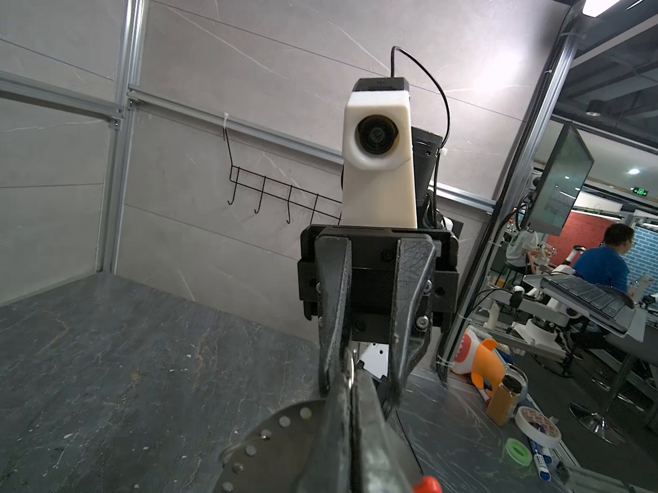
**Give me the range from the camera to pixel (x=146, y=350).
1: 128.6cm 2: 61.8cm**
2

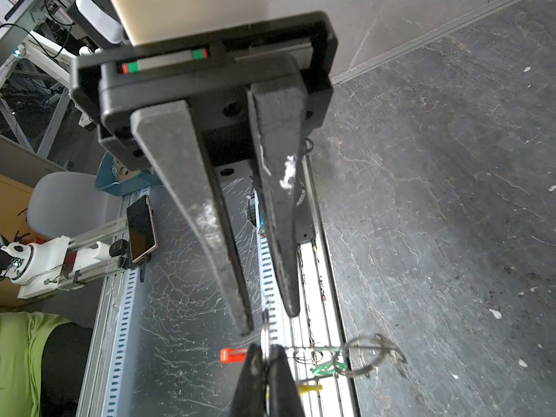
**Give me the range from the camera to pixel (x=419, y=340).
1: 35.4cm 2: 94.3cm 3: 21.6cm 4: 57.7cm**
1

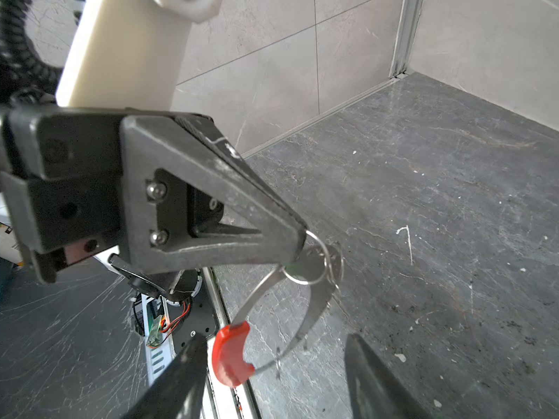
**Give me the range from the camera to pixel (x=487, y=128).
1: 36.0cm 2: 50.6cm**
2

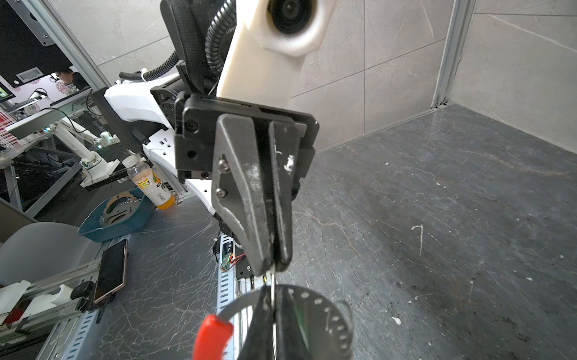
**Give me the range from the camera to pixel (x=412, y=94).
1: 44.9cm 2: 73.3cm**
2

